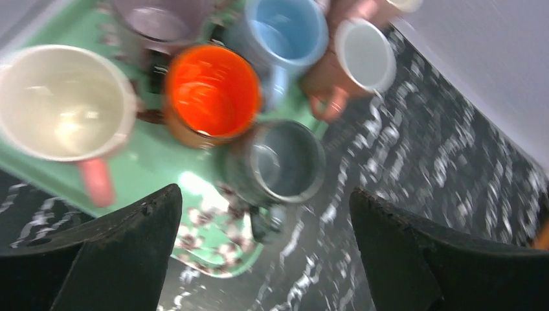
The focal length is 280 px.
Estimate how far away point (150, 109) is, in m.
0.307
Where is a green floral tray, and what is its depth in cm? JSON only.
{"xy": [216, 247], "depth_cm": 31.8}
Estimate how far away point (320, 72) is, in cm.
33.1
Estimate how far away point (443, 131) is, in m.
0.517
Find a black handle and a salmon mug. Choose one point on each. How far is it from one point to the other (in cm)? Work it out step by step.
Black handle: at (158, 57), depth ≈ 24.7 cm
Salmon mug: at (353, 72), depth ≈ 32.6 cm
Gap across the image ≈ 19.7 cm
Depth gap = 32.6 - 24.7 = 7.9 cm
Distance = sqrt(gap across the image^2 + depth gap^2) = sqrt(19.7^2 + 7.9^2) = 21.2 cm
